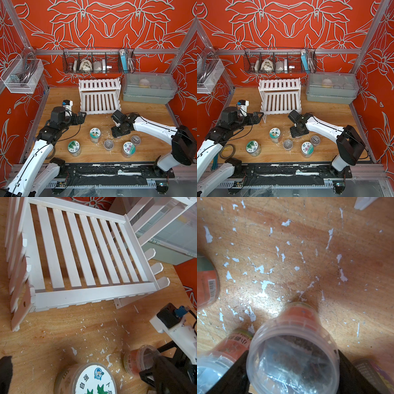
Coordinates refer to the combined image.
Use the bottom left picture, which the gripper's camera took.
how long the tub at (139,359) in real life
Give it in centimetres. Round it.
Tip to tip, the tub at (139,359) measures about 8 cm.

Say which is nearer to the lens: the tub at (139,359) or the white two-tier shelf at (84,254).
Checking the tub at (139,359) against the white two-tier shelf at (84,254), the one with less depth is the white two-tier shelf.

